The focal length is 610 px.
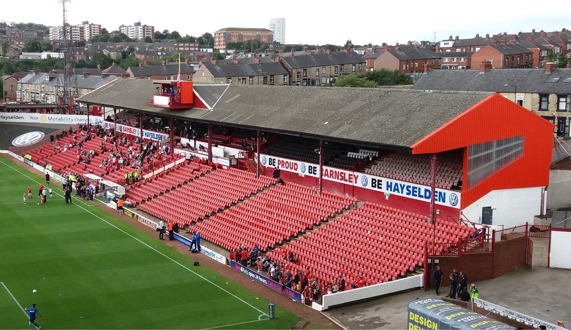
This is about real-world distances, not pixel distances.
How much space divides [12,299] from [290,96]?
20.6 metres

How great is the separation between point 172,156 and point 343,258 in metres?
21.8

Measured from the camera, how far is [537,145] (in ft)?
94.2

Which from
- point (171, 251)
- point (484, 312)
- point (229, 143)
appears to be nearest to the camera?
point (484, 312)

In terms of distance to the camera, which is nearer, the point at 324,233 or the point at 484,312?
the point at 484,312

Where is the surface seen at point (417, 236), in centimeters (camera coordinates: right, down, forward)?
(532, 288, 2452)

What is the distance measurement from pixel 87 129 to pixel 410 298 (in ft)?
145

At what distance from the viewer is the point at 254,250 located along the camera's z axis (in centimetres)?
2712

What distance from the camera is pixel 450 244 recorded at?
23328mm

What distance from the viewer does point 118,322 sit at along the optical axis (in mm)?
20578

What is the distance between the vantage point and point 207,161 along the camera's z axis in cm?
4031

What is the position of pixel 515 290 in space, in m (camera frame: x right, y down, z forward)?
(8.27, 4.53, 21.92)

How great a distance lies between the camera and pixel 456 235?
78.2 ft

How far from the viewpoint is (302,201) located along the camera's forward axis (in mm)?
30797

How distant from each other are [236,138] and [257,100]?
3.54 meters

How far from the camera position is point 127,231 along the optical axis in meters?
33.1

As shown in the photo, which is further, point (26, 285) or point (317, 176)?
point (317, 176)

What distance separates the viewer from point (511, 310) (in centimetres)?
1769

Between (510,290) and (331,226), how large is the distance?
8521 millimetres

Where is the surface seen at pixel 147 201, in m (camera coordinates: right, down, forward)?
(-8.70, 2.27, 38.41)

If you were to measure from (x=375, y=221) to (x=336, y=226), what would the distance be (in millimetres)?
1876

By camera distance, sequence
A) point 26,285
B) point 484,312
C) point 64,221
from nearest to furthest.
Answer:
1. point 484,312
2. point 26,285
3. point 64,221

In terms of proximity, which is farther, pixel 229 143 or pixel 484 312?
pixel 229 143
